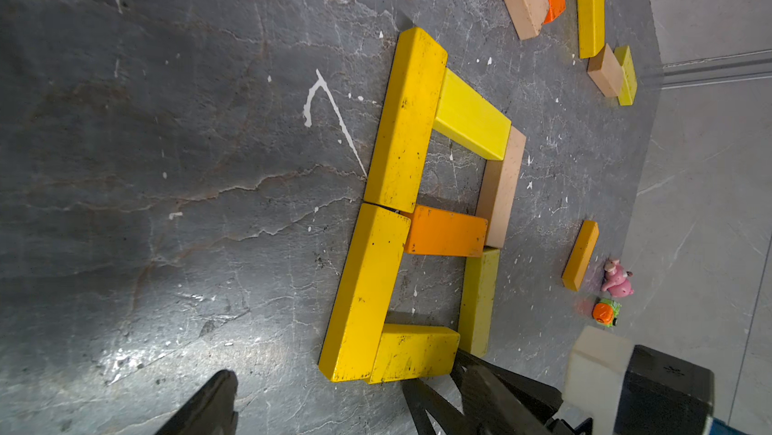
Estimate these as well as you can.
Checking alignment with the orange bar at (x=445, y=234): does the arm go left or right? Right
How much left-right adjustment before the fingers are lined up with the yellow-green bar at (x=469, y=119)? Right 7.8 cm
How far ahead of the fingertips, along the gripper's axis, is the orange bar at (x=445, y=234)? Approximately 11.4 cm
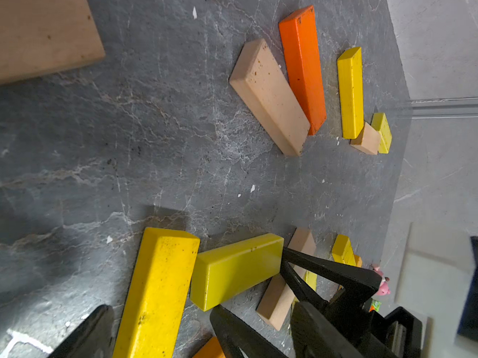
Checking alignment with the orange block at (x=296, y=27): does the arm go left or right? Right
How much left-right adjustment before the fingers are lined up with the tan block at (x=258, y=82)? Right 3.4 cm
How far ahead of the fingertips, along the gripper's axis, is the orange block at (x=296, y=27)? Approximately 13.5 cm
